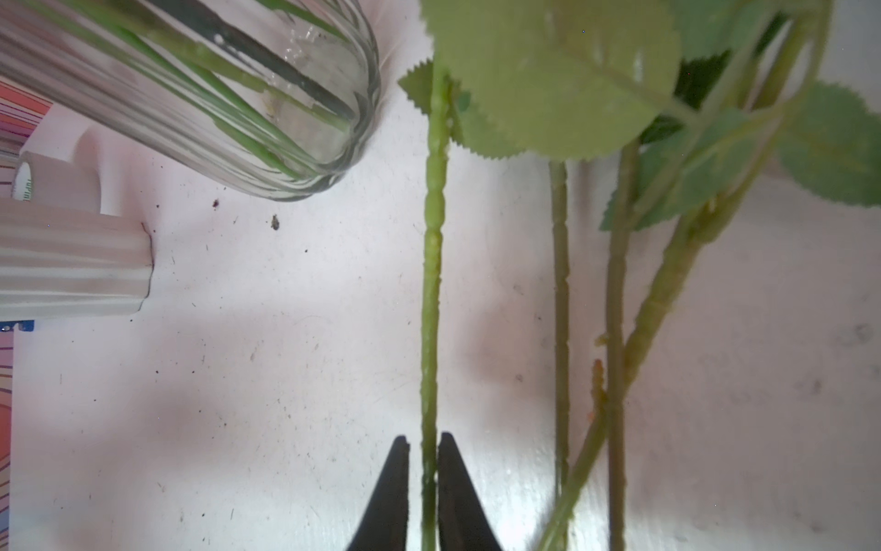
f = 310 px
1. Please state the horizontal and vertical adjustment that aligns the gripper's axis with the vase at (x=240, y=85). Tell me briefly.
Slide 0.067 metres to the left and 0.095 metres up.
2. How far ahead of the fingertips, along the gripper's axis, is the vase at (x=240, y=85)? Tell me briefly.
That'd be 0.063 metres.
3. Do we move right or left to line up with the leafy green stem at (x=561, y=345)? Tell me briefly.
Right, no doubt.
